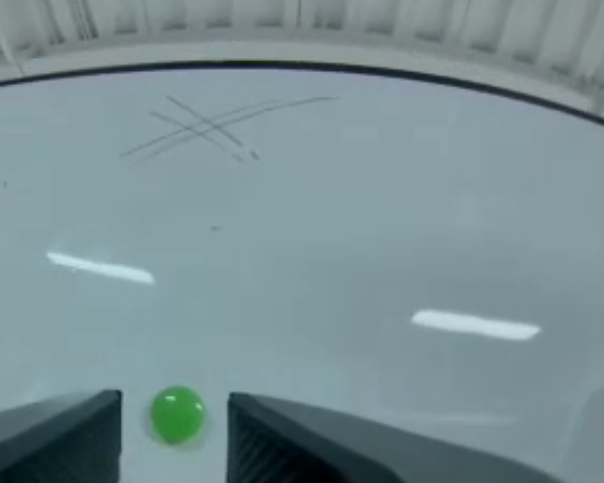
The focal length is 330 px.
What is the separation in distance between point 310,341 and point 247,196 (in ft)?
0.427

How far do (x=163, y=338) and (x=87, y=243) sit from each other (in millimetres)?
109

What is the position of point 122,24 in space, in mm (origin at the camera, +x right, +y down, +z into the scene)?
(-947, -1293, 1477)

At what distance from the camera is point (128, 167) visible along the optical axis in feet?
0.918

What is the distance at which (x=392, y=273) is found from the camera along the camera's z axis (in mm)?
242

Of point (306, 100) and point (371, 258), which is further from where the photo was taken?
point (306, 100)

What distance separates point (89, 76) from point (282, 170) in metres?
0.382

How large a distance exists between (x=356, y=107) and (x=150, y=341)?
325 mm

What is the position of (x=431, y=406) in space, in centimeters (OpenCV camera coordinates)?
(8.0, 9.4, 19.1)

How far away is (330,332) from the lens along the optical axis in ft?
0.688

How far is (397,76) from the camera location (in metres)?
0.432

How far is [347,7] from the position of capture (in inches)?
61.10

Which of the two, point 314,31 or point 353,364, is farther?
point 314,31

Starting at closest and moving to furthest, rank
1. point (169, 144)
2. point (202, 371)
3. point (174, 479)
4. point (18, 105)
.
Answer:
point (174, 479)
point (202, 371)
point (169, 144)
point (18, 105)

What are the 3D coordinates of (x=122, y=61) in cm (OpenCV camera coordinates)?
(-93.6, -103.4, 148.6)

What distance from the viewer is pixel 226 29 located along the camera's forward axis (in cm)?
157.6

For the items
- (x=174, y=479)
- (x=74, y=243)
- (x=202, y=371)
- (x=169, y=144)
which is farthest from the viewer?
(x=169, y=144)

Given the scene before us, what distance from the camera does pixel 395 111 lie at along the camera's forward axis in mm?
376

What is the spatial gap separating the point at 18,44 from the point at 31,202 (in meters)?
2.335

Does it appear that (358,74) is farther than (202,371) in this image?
Yes

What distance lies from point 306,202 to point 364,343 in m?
0.119

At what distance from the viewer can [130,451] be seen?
0.479 feet

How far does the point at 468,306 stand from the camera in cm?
23.4
